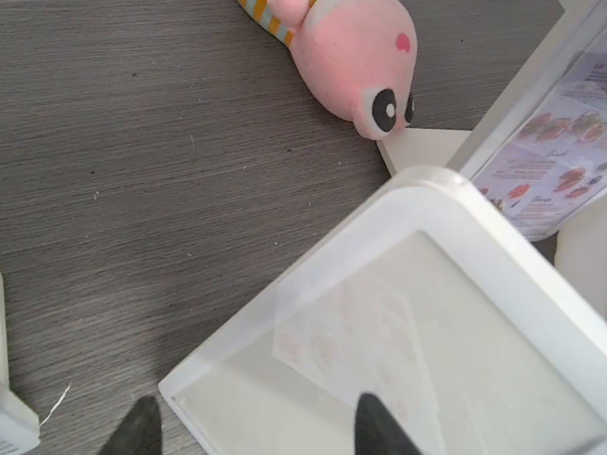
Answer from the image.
Laterally, the pink plush toy at [348, 34] lies away from the gripper tips by 7.2 centimeters right.
The remaining forward travel before the fingers are even with the pink plush toy at [348, 34] is 24.8 centimeters.
